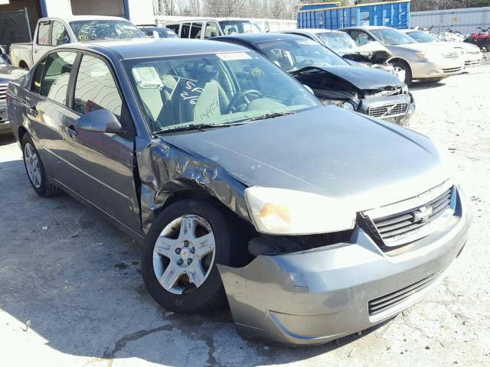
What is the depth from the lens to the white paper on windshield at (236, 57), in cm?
417.6
